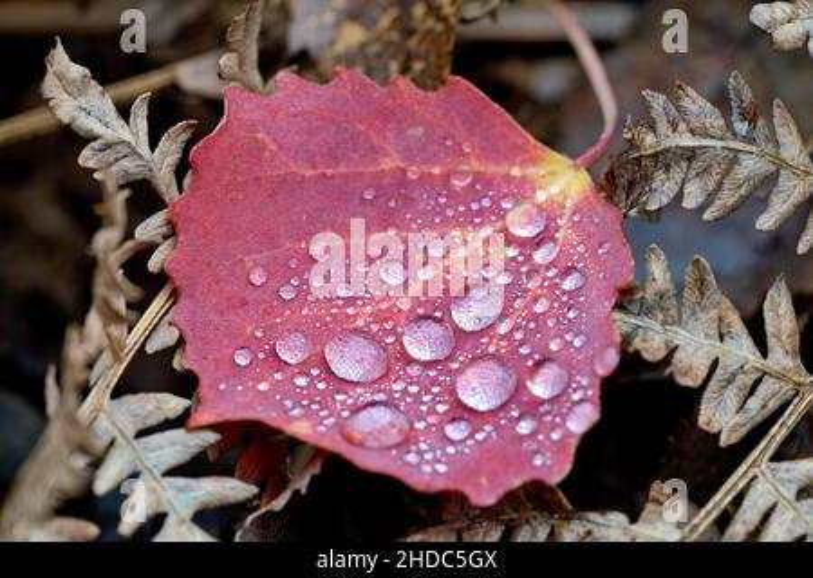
In this picture, how far from the camera is the red aspen leaf at [400, 347]? In m, please. Number only. 0.182
Estimate the camera's range to the large water droplet at [376, 427]. In m, please. Number only. 0.173
Measure the dried fern frond at [557, 526] to the large water droplet at [376, 427], straight line. In m, please. Number only. 0.025
What is the direct line distance between the point at [291, 362] and the red aspen leaf at [400, 347]? In m, please. Number only. 0.012
The point at [559, 192] is how far from the point at [262, 392]? In m, please. Number only. 0.046
What depth would a depth sensor at the camera report for the dried fern frond at [557, 526]? In m, please. Number only. 0.183
